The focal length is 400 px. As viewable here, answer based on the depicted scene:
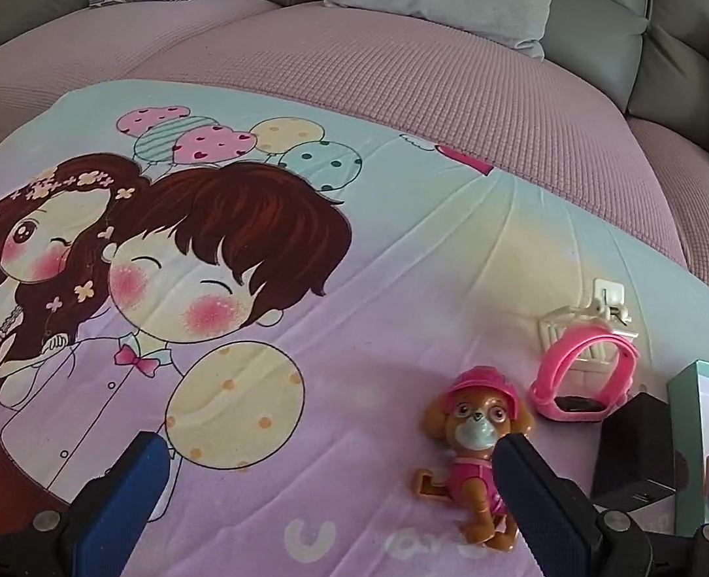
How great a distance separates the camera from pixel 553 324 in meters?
0.220

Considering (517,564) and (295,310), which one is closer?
(517,564)

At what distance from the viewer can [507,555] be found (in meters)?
0.141

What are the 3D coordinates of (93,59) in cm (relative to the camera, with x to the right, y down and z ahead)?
(-41.9, -39.5, 48.1)

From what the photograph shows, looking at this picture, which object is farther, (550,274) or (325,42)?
(325,42)

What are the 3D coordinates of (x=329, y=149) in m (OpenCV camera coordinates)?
(-0.018, -0.105, 0.291)

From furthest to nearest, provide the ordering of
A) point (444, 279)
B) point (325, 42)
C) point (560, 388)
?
point (325, 42) > point (444, 279) > point (560, 388)

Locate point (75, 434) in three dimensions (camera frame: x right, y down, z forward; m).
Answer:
(-0.131, 0.066, 0.147)

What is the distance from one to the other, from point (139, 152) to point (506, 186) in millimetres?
288

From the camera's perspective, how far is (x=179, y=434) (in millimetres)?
159

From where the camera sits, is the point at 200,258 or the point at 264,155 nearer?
the point at 200,258

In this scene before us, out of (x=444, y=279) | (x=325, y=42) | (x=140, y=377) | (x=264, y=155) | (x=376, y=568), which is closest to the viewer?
(x=376, y=568)

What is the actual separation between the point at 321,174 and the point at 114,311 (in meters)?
0.161

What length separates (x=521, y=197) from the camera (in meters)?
0.294

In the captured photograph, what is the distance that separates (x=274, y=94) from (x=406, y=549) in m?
0.410

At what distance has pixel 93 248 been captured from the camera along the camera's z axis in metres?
0.206

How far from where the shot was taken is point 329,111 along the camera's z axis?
1.117ft

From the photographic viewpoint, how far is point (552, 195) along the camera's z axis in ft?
1.017

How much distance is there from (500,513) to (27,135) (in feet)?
1.602

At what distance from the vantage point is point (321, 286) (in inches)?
8.35

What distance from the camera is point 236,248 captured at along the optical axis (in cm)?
22.0

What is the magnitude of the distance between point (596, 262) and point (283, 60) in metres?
0.398

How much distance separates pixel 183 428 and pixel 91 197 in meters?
0.179
